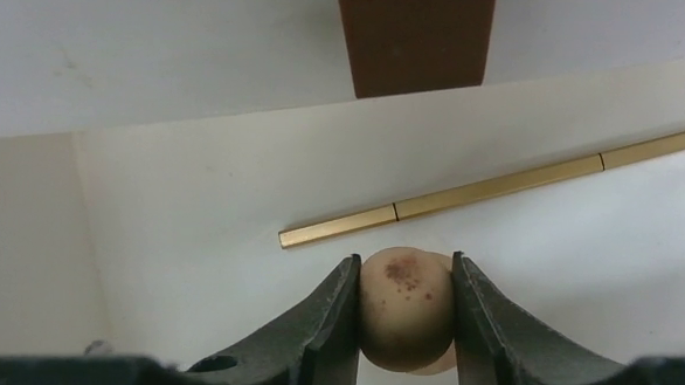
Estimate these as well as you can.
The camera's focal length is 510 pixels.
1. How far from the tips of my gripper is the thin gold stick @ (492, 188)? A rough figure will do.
about 2 inches
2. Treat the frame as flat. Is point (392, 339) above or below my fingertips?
below
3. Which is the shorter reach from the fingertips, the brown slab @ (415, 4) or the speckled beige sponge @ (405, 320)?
the speckled beige sponge
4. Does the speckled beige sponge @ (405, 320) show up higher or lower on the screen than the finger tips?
lower
